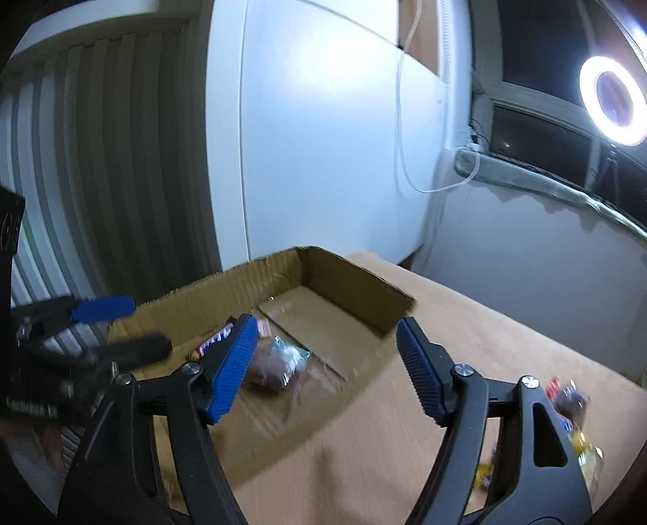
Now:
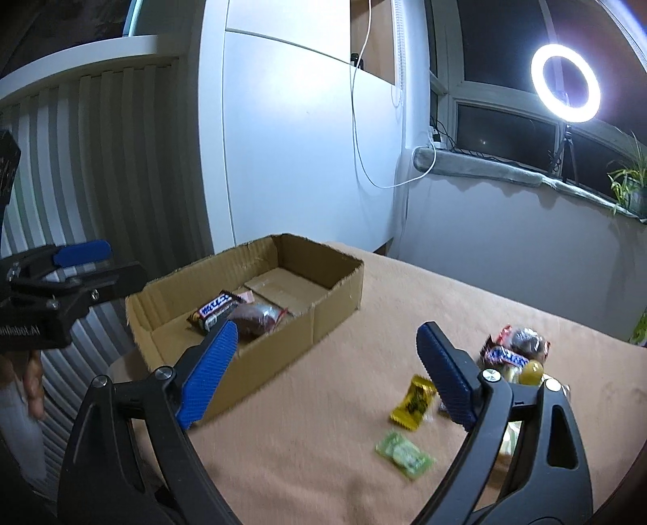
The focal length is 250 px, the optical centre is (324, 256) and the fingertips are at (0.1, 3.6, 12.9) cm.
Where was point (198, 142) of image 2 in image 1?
[204, 126]
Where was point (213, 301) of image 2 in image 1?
[217, 334]
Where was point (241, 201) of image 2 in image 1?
[259, 202]
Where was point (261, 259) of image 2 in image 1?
[281, 276]
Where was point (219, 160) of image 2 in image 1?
[231, 149]
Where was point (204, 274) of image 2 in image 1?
[208, 296]
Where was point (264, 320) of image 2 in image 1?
[285, 379]
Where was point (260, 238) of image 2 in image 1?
[281, 251]
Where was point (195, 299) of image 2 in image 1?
[196, 327]
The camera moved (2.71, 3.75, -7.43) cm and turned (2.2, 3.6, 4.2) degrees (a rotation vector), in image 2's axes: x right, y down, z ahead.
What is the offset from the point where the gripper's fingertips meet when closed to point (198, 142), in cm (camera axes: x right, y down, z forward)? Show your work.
Same point in image 1: (204, 126)
Lens distortion: too large to triangulate
Depth by eye ≈ 25.1 cm
Right of the camera ≈ -15.3 cm
Down from the camera ≈ -13.8 cm
Offset = (right, down, depth) − fingertips = (-15.3, -13.8, 25.1) − (0.1, 3.6, 12.9) = (-15.4, -17.4, 12.2) cm
Between the fingers? no
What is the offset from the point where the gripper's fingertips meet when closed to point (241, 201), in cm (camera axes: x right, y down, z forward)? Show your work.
Same point in image 1: (259, 202)
Lens distortion: too large to triangulate
Depth by eye ≈ 33.8 cm
Right of the camera ≈ -12.0 cm
Down from the camera ≈ -7.8 cm
Offset = (right, down, depth) − fingertips = (-12.0, -7.8, 33.8) − (0.1, 3.6, 12.9) = (-12.1, -11.4, 20.9) cm
Between the fingers? no
